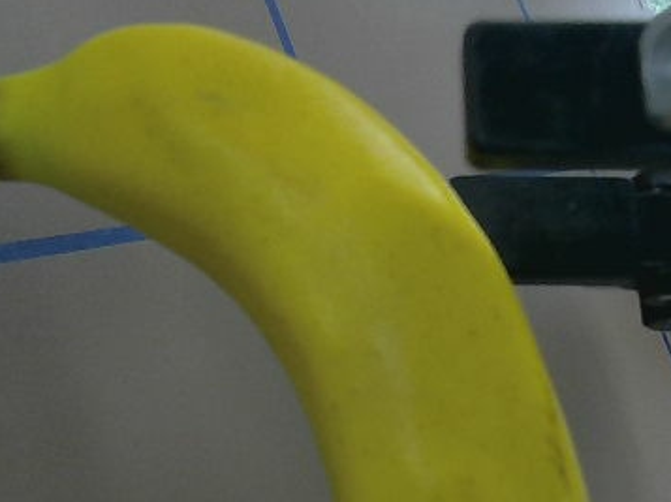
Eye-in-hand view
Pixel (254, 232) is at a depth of 11.3 cm.
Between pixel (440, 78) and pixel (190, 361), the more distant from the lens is pixel (440, 78).
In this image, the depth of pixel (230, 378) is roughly 51.7 cm.
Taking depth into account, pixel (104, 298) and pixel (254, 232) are 38.6 cm apart.
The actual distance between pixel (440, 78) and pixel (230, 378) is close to 39.0 cm.
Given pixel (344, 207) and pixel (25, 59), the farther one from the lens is pixel (25, 59).
